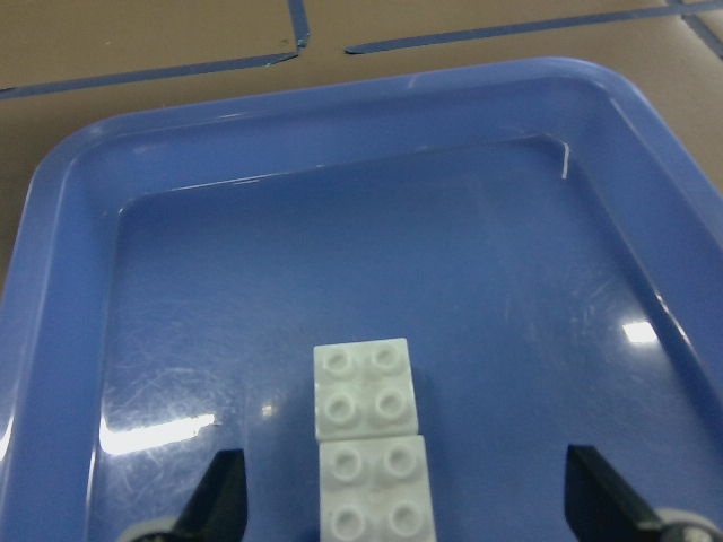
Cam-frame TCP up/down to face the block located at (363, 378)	Up.
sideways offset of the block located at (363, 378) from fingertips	1.2 cm to the left.
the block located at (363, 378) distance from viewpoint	17.1 cm.
